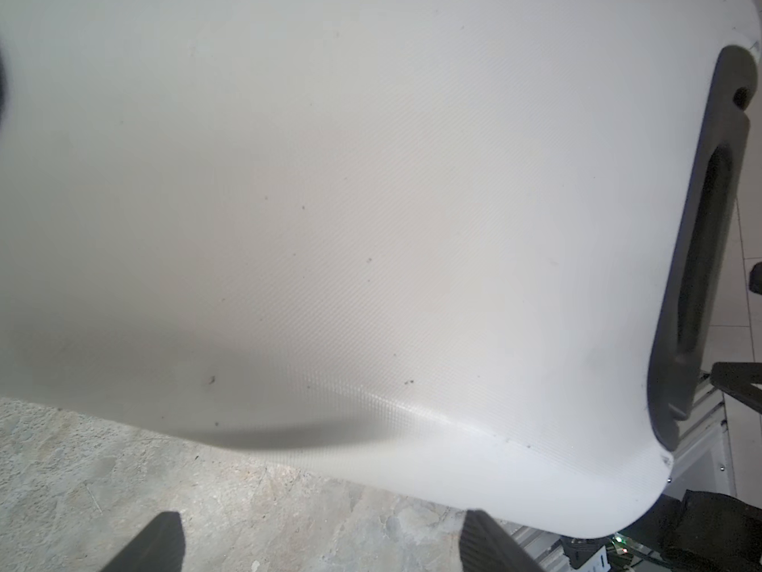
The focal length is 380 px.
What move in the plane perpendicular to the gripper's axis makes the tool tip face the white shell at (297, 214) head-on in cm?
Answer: 0.8 centimetres to the left, 6.2 centimetres up
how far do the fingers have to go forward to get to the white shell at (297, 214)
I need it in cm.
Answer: 3.5 centimetres
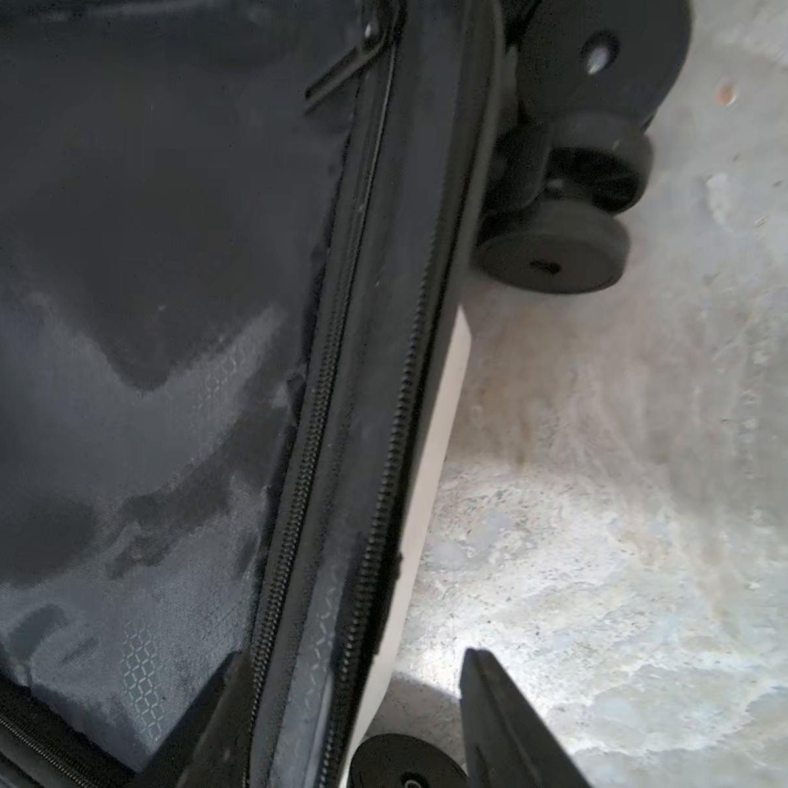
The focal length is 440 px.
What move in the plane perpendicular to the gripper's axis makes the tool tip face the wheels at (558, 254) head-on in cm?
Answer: 7.5 centimetres to the right, 6.3 centimetres up
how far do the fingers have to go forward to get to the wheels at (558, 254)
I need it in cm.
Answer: 11.5 centimetres
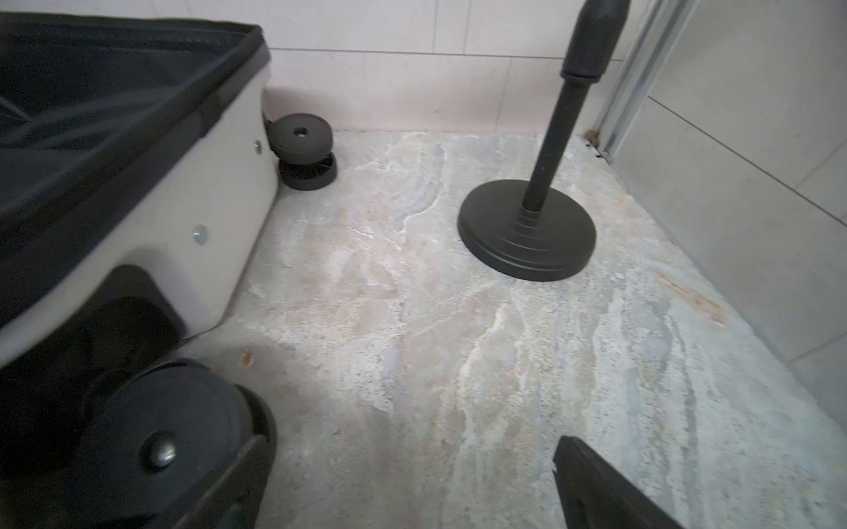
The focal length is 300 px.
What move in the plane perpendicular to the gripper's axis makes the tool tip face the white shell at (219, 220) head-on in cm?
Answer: 12.6 centimetres to the left, 3.4 centimetres up
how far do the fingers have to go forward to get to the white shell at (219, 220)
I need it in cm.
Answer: 12.3 centimetres
